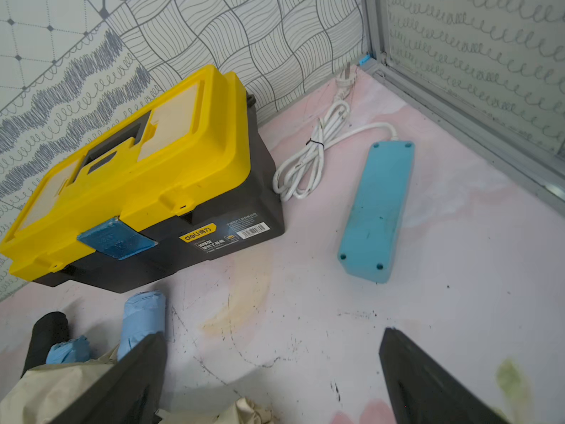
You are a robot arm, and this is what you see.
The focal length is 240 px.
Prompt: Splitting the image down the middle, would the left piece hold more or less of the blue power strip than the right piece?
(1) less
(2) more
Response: 1

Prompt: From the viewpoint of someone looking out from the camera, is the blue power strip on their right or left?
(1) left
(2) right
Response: 2

